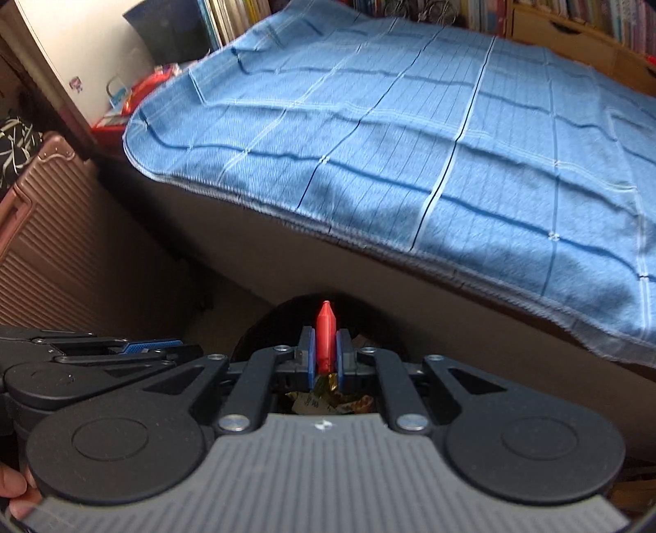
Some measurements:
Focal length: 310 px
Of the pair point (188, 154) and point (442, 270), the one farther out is point (188, 154).
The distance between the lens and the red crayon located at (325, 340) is 12.3 centimeters.
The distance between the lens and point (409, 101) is 32.1 centimeters.
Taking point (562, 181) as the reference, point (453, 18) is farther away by 25.8 centimeters.
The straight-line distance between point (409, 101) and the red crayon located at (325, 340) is 31.7 centimeters.
